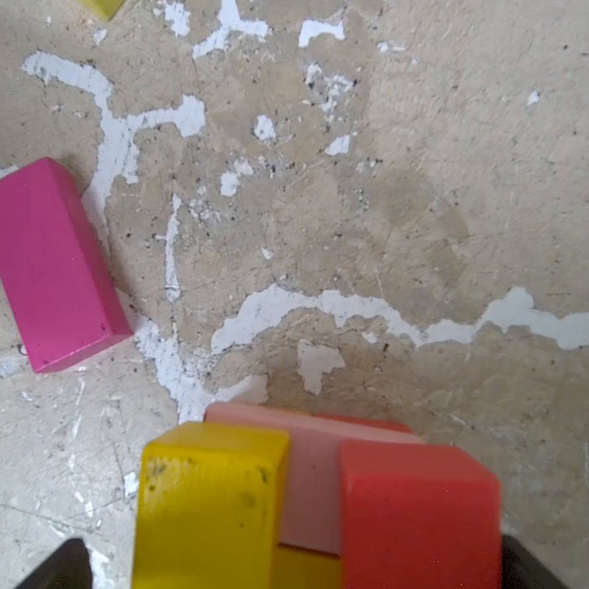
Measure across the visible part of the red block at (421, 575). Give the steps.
Real span ≈ 2.9 cm
Opposite edges: (343, 575), (501, 575)
Span in the image = 501 - 343 = 158 px
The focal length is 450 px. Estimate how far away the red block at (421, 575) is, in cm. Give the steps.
Depth = focal length · real span / span in the image = 450 · 2.9 / 158 = 8.3 cm
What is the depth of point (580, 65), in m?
0.149
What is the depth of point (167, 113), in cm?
16.0
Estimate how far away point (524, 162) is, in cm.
14.8
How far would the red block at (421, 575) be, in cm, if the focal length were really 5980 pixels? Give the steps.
Depth = focal length · real span / span in the image = 5980 · 2.9 / 158 = 109.8 cm
